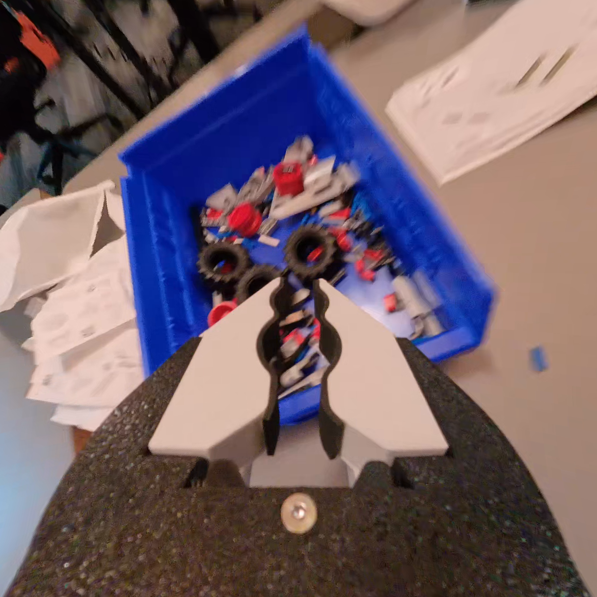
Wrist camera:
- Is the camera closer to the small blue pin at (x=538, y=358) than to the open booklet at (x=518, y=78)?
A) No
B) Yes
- B) Yes
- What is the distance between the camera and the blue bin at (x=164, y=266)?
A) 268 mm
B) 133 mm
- A) 268 mm
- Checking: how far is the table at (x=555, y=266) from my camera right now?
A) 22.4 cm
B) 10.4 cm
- A) 22.4 cm
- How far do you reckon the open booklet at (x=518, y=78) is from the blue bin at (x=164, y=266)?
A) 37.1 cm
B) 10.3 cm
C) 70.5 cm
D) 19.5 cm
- A) 37.1 cm
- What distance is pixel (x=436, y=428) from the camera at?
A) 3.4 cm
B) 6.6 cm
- B) 6.6 cm
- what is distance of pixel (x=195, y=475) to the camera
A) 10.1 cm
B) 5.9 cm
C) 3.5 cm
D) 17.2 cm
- B) 5.9 cm
